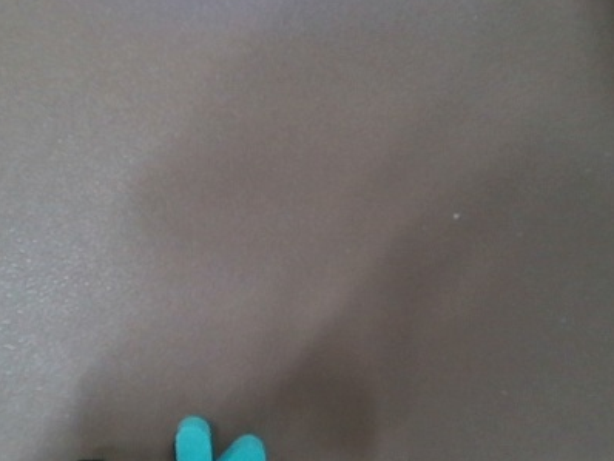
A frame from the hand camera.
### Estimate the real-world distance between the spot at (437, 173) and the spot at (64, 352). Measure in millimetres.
Roughly 108 mm.

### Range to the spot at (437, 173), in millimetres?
Roughly 158 mm.

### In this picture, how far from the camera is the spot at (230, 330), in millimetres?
Roughly 155 mm.

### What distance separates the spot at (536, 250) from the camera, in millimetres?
Roughly 160 mm.

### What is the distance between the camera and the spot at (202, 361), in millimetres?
Roughly 154 mm.

